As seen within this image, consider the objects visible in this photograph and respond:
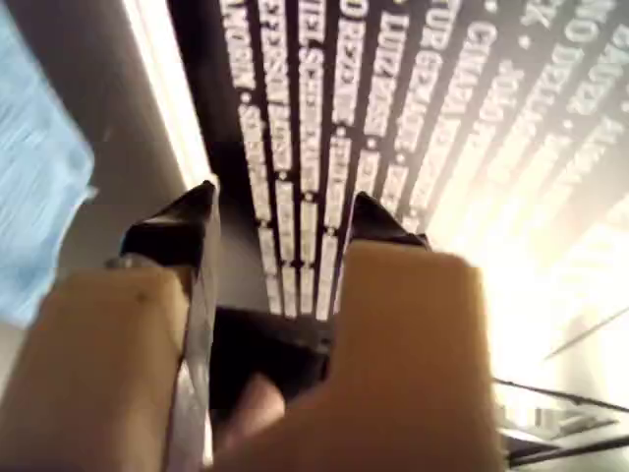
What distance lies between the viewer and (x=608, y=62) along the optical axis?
500 millimetres

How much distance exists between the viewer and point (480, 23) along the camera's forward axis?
49.7 cm
